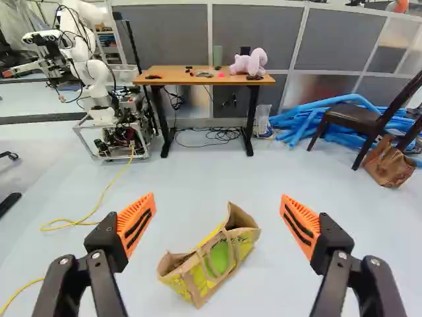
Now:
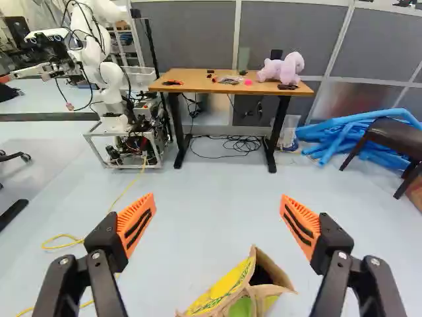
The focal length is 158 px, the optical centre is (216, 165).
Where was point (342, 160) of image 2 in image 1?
[308, 141]
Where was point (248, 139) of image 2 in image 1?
[229, 130]
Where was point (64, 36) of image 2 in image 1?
[57, 36]
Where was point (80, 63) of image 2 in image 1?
[71, 59]
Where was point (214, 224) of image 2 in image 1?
[199, 199]
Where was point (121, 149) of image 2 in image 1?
[109, 142]
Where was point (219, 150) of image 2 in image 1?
[202, 140]
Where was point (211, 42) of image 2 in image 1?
[188, 41]
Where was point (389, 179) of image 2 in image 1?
[348, 155]
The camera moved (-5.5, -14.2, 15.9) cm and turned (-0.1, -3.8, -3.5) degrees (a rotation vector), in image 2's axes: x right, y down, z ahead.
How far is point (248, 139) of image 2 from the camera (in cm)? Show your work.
Same point in image 1: (229, 130)
Lens distortion: small
With the camera's turn undone = (229, 130) rotated by (0.1, 3.8, 3.5) degrees = (242, 131)
Parallax in y = 131 − 139 = -8 px, too small to triangulate
Depth by eye ≈ 184.0 cm
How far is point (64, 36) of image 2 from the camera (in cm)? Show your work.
Same point in image 1: (57, 36)
Lens distortion: too large to triangulate
Depth by eye ≈ 64.8 cm
